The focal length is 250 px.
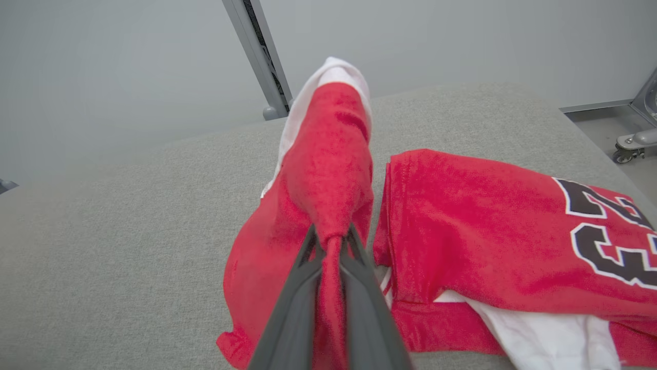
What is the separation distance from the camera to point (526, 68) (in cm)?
59.5

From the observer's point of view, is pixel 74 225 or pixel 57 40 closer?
pixel 74 225

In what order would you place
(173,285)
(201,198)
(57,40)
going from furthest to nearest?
1. (57,40)
2. (201,198)
3. (173,285)

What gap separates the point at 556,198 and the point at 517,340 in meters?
0.112

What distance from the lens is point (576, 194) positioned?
18.8cm

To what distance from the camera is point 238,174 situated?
316mm

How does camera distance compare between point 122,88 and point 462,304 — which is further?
point 122,88

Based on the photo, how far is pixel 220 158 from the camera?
35.1 centimetres

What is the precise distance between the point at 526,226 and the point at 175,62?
0.701 meters

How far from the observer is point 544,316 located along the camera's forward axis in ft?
0.507

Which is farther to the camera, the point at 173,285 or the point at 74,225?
the point at 74,225

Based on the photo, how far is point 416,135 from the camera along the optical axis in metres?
0.300

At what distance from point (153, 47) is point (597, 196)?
0.756 m

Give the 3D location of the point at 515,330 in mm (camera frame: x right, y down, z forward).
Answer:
(115, 77, 151)

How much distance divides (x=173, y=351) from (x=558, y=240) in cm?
30.4

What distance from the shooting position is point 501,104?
0.320 metres

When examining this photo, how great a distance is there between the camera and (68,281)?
26.8cm

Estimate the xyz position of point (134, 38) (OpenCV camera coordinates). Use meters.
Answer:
(-0.406, -0.350, 0.513)

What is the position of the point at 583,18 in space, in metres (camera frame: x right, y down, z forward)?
(0.546, -0.399, 0.499)

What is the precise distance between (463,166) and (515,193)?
0.143 ft

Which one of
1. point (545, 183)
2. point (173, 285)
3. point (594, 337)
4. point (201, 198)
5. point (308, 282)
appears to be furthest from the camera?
point (201, 198)

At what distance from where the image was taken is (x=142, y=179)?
361 millimetres

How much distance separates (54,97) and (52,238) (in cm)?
50.8
